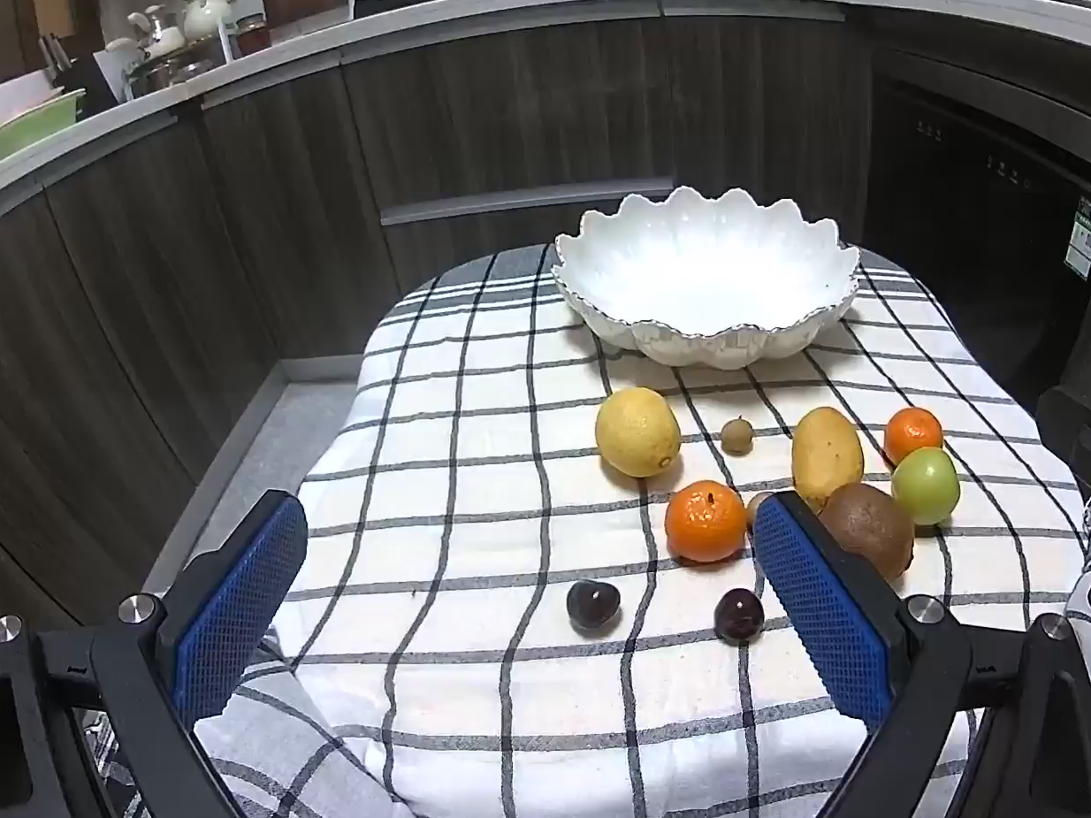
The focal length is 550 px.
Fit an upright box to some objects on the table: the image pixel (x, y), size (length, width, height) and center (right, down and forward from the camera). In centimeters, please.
1. dark red cherry: [739, 614]; [2.3, 2.2, 2.2]; [9.8, 11.3, 25.7] cm
2. dark red cherry: [591, 605]; [2.5, 2.4, 2.3]; [2.5, 10.8, 27.6] cm
3. orange tangerine: [706, 521]; [4.4, 3.7, 3.7]; [9.0, 7.0, 29.7] cm
4. yellow lemon: [637, 432]; [4.9, 4.7, 4.9]; [6.0, 2.3, 34.9] cm

